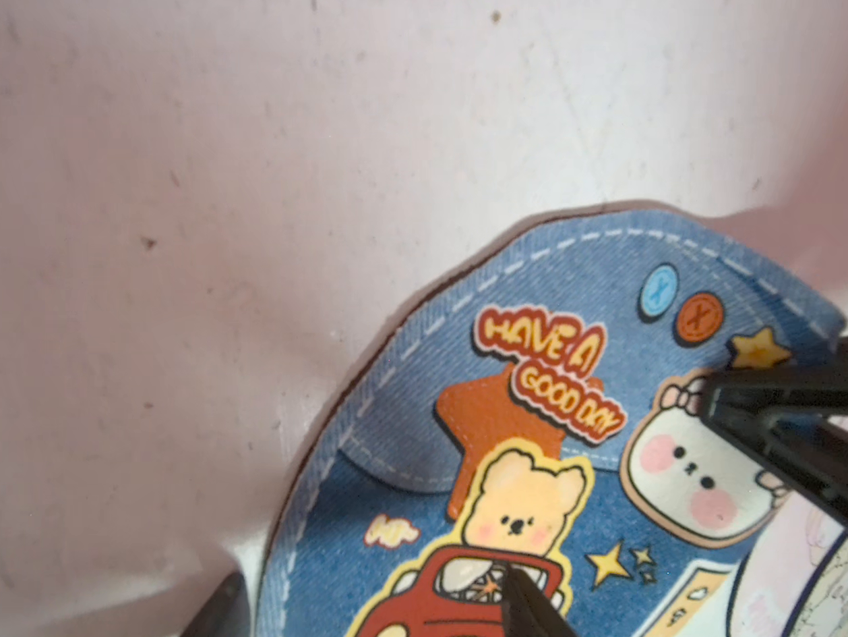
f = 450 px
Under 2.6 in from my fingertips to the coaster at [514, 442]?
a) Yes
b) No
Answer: a
